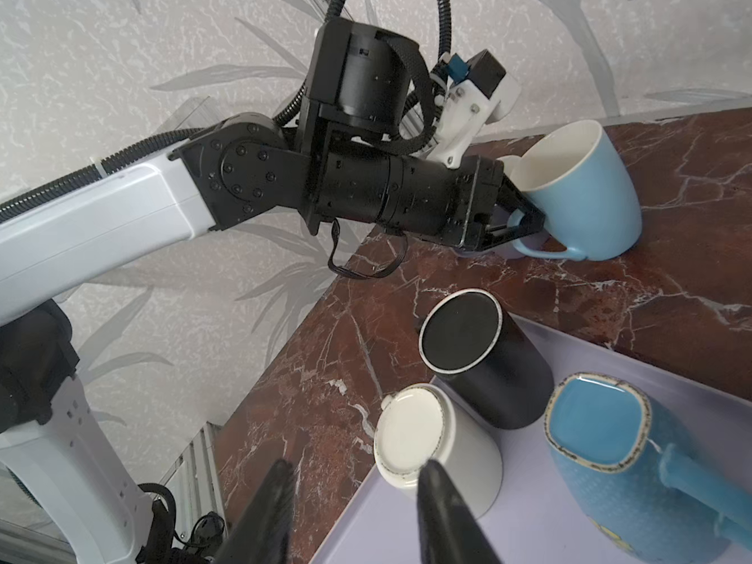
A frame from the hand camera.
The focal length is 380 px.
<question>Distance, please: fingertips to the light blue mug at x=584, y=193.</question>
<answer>I'd put it at 31.6 cm.</answer>
